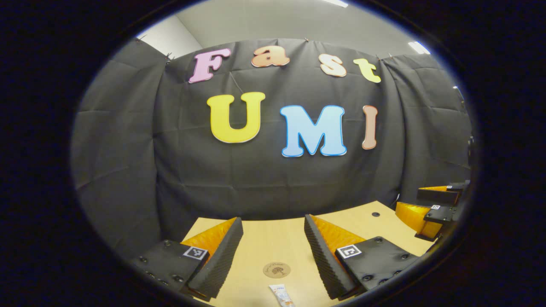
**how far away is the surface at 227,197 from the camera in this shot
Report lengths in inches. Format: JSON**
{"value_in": 32.0}

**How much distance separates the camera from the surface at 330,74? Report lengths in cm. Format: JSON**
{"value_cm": 73.3}

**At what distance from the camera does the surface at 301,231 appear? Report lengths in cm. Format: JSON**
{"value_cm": 58.2}

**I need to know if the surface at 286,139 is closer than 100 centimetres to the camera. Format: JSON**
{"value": true}

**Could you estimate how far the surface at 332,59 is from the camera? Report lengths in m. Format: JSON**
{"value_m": 0.716}

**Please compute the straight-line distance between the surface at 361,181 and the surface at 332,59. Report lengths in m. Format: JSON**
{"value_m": 1.080}

